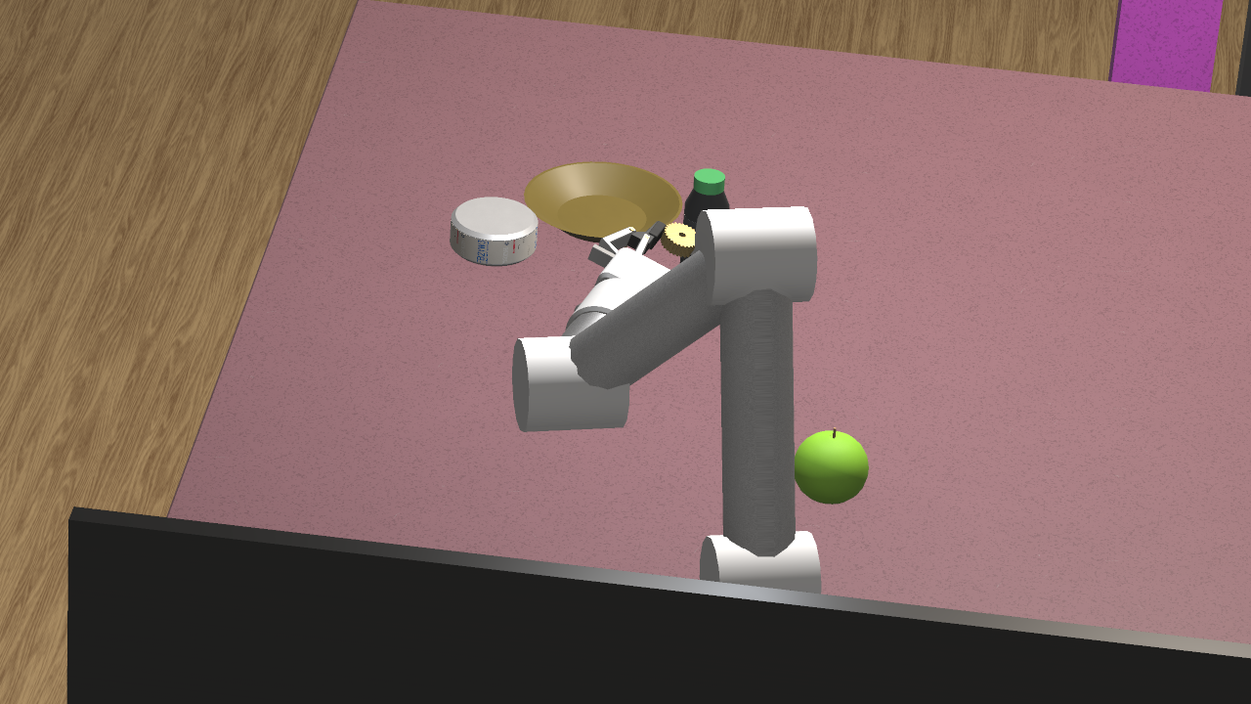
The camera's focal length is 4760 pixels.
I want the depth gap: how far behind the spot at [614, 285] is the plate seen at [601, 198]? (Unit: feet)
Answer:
2.1 feet
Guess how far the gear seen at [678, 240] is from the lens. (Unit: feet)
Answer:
13.9 feet
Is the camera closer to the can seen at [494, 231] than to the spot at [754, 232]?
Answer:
no
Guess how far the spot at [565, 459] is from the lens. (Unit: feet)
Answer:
14.2 feet
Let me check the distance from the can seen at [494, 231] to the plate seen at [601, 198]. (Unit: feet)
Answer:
0.6 feet
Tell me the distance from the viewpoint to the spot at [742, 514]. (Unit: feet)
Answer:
13.0 feet
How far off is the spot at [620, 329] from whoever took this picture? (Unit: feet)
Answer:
13.1 feet
